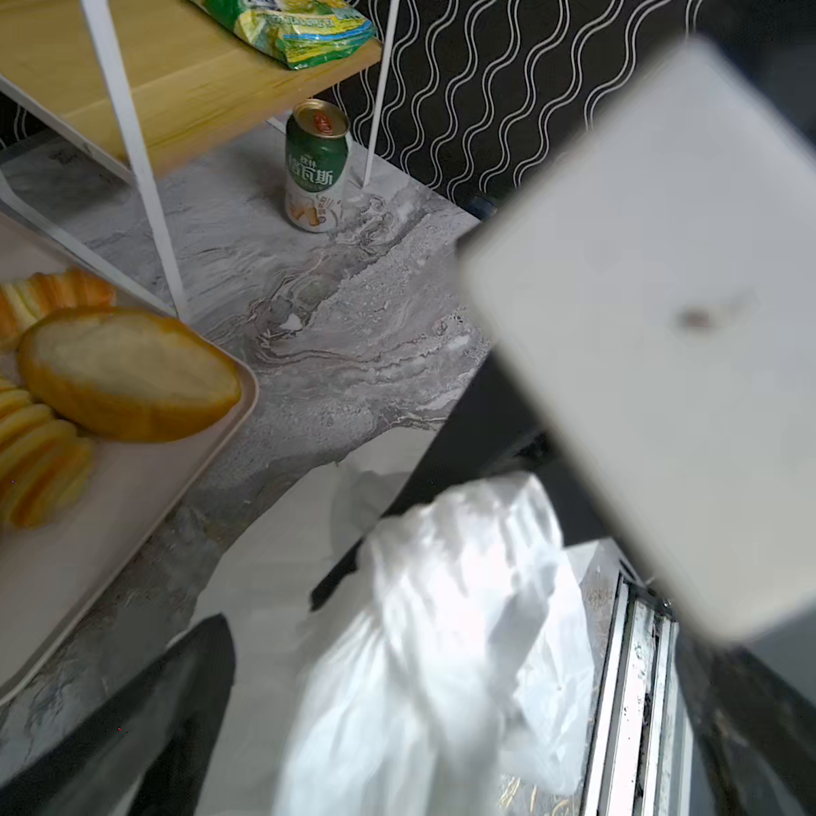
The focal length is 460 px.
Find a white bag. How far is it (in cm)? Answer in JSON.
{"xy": [421, 692], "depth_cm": 7.6}
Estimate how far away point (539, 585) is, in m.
0.090
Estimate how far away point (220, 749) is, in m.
0.123
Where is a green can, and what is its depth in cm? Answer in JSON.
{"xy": [317, 123], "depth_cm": 44.3}
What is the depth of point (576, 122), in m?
0.552
